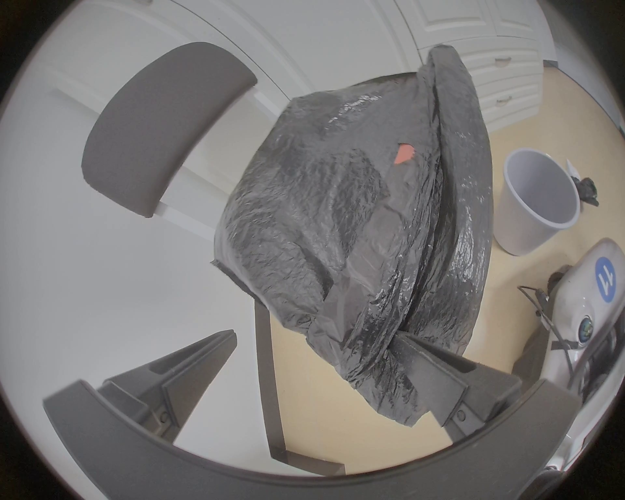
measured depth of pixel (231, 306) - 65.0 cm
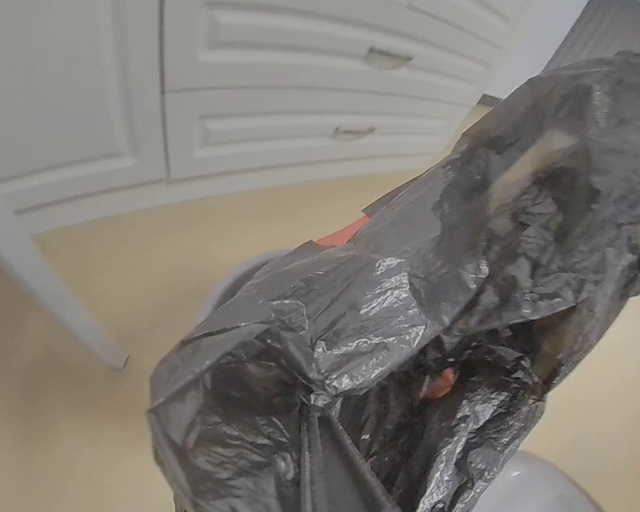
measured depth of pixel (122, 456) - 31.6 cm
